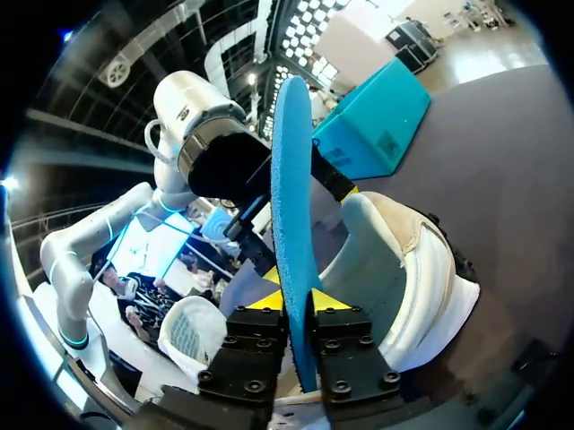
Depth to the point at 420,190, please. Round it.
The point at 420,190 appears at a camera distance of 22 centimetres.
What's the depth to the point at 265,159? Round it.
From where the picture was taken, the point at 265,159 is about 17 centimetres away.
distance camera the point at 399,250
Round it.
Looking through the camera, the point at 399,250 is about 8 centimetres away.
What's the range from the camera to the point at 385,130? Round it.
The point at 385,130 appears at a camera distance of 29 centimetres.
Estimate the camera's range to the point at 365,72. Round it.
The z-distance from the camera to the point at 365,72 is 408 centimetres.
